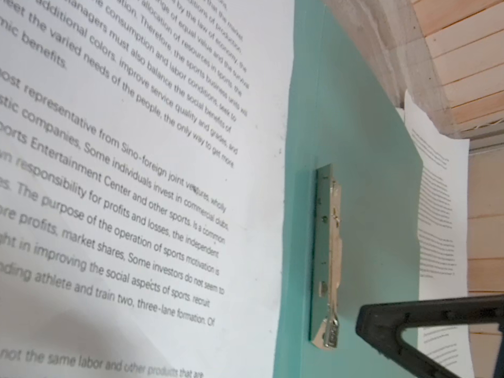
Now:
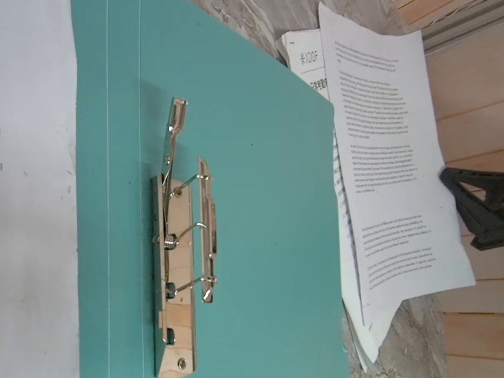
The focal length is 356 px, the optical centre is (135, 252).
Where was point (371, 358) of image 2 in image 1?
out of view
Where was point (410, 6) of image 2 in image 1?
[461, 108]
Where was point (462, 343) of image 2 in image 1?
out of view
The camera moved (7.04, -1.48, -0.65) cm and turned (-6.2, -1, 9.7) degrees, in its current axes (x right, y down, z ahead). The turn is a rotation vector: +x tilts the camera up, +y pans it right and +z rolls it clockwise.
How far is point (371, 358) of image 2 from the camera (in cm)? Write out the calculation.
In image 1: out of view, so can't triangulate
Depth by eye: about 34.7 cm
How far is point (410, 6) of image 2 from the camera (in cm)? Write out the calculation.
In image 1: (461, 108)
Lens distortion: small, but non-square pixels can throw off triangulation
Depth by eye: about 56.3 cm
